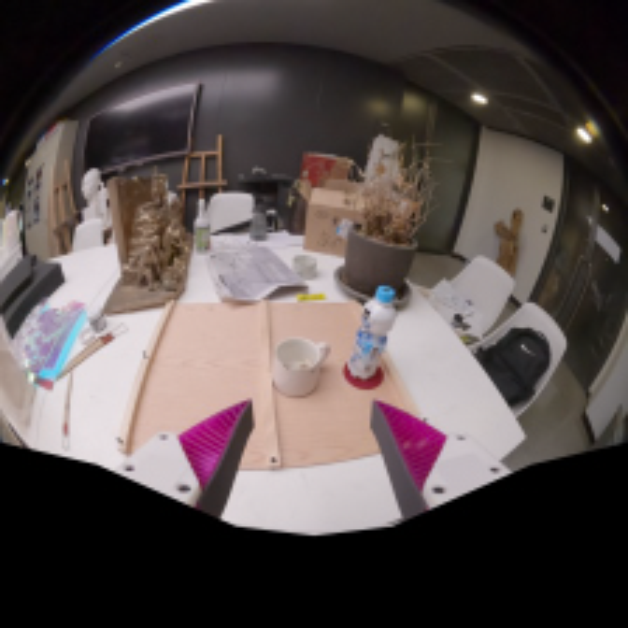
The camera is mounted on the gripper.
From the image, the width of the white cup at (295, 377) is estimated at eight centimetres.
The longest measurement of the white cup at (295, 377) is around eleven centimetres.
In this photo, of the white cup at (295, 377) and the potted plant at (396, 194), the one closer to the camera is the white cup.
